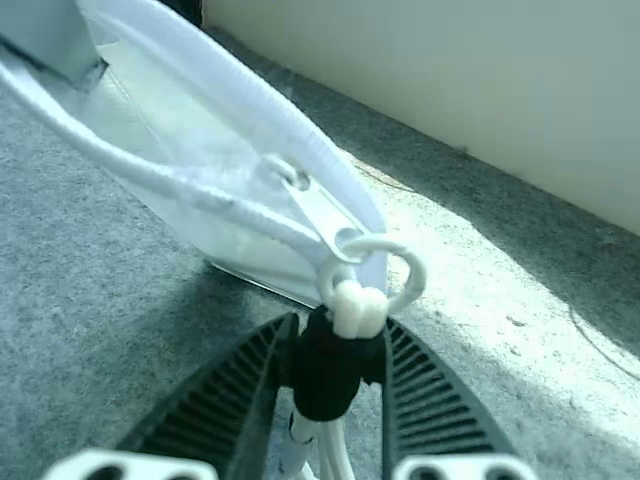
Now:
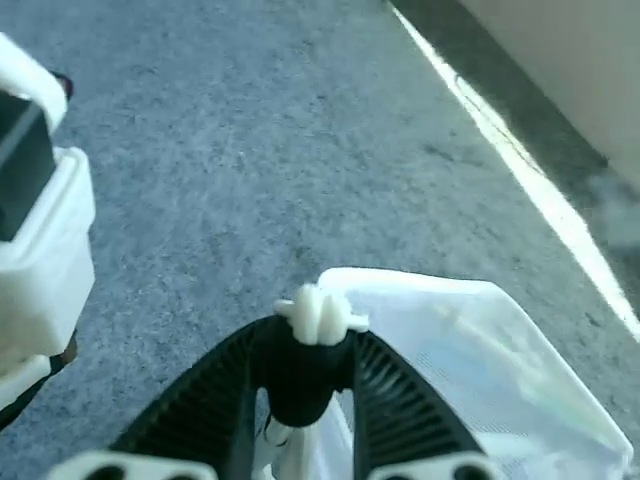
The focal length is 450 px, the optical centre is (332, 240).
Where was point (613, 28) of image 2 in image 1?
[418, 30]
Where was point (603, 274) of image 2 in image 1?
[506, 266]
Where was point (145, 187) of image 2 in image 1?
out of view
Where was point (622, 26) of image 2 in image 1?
[424, 25]
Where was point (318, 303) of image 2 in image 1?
moved
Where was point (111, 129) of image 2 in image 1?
out of view
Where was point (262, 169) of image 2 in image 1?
[92, 316]
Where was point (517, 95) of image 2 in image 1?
[362, 123]
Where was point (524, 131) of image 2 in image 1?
[379, 155]
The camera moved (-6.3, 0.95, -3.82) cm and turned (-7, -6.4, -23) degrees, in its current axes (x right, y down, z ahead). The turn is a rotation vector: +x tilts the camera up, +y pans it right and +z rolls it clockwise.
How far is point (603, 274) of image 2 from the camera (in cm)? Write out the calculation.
Match in image 1: (506, 266)
Lens distortion: small
Corrected for the turn = (506, 266) rotated by (7, 6.4, 23) degrees = (549, 291)
Shift in x = 549 − 603 = -54 px
Pixels from centre = 549 − 332 = 217 px
Depth = (focal length × move right − pixels from centre × move ahead) / shift = (450 × (-6.3) − 217 × (-3.82)) / (-54) = (-2835 − (-828.94)) / (-54) = -2006.06 / (-54) = 37.1 cm
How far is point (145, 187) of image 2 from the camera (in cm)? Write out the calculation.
Match in image 1: out of view, so can't triangulate
Estimated depth ≈ 28.5 cm
